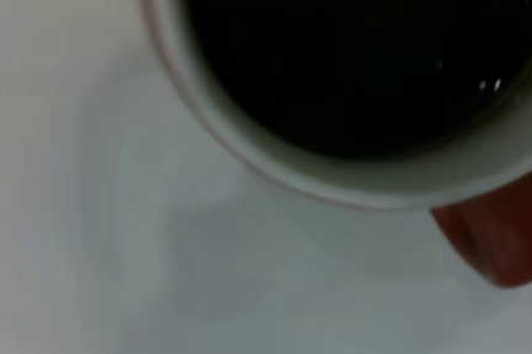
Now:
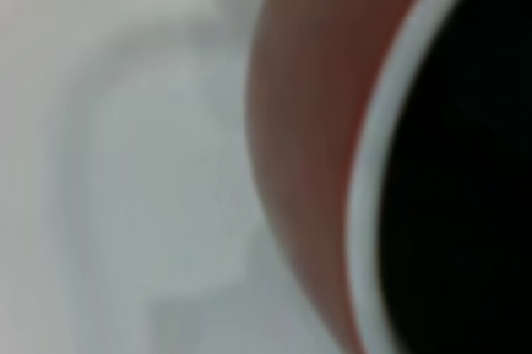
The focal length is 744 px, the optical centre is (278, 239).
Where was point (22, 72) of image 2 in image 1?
out of view
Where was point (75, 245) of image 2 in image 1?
[51, 105]
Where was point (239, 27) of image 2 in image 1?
out of view
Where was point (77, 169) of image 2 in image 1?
[32, 39]
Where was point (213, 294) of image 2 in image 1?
[174, 120]
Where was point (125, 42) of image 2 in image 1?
out of view
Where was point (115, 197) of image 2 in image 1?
[70, 56]
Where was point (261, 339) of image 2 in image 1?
[226, 150]
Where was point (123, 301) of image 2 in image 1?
[103, 145]
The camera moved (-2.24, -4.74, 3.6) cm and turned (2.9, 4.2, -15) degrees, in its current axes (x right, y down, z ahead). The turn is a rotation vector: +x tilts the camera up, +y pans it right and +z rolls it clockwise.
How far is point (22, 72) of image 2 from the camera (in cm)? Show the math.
Same point in image 1: out of view, so can't triangulate
Depth ≈ 16.6 cm
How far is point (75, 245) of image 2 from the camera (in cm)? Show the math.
Same point in image 1: (51, 105)
Lens distortion: small
Without the rotation = (51, 105) rotated by (-2.9, -4.2, 15) degrees = (32, 79)
Shift in y = 79 - 245 = -166 px
Pixels from centre = 79 - 239 = -160 px
Depth = (focal length · move down - pixels from centre · move ahead) / shift = (744 · (-4.74) - (-160) · 3.6) / (-166) = (-3526.56 - (-576)) / (-166) = -2950.56 / (-166) = 17.8 cm
